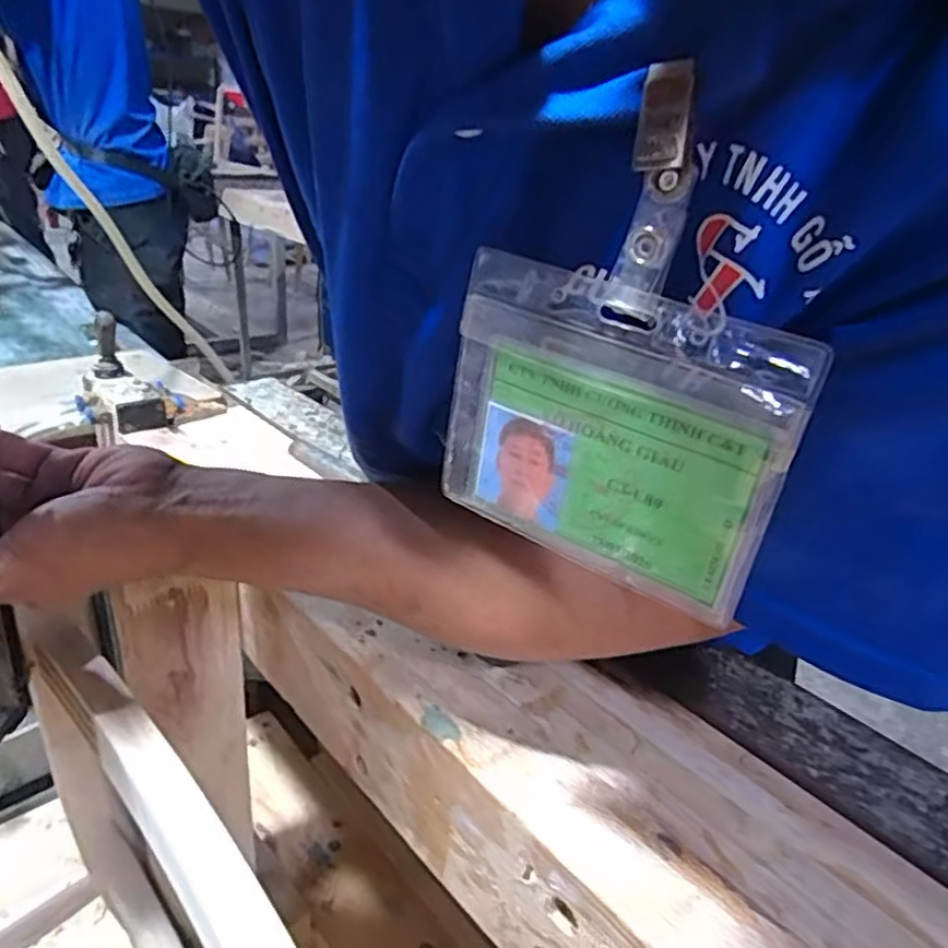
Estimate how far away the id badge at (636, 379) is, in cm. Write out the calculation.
Endpoints: (693, 64), (514, 531)
Real size ~ 13.6 cm
Size in the image = sqrt((693 - 514)**2 + (531 - 64)**2) = 500 px
Focal length ~ 720 px
Distance from the camera = focal length * real size / size in the image = 720 * 13.6 / 500 = 19.6 cm
